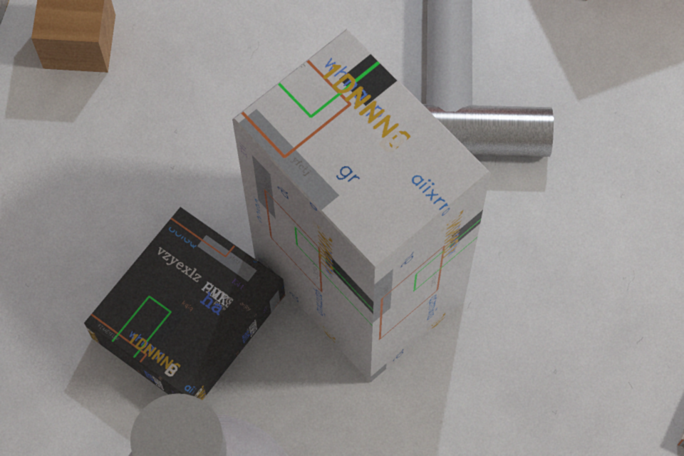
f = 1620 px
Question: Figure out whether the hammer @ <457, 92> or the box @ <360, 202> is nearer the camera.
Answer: box

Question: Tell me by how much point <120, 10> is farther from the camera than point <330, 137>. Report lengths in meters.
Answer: 0.222

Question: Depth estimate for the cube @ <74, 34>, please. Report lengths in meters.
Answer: 0.874

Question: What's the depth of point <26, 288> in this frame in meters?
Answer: 0.860

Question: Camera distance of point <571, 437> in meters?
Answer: 0.830

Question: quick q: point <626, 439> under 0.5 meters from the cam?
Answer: no

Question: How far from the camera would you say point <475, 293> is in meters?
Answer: 0.858

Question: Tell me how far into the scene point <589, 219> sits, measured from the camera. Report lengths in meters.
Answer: 0.873

